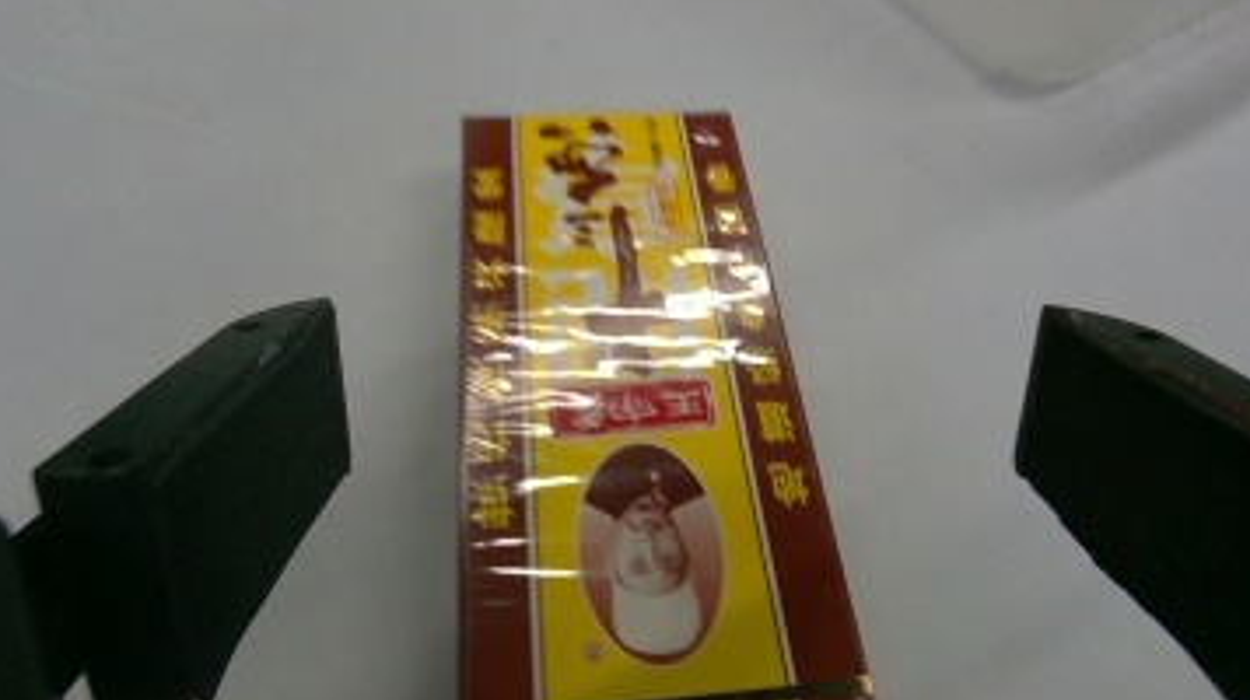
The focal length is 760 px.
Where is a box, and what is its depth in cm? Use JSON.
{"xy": [653, 579], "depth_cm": 11.0}
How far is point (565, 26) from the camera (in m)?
0.218
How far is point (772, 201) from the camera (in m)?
0.189
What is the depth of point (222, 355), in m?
0.079
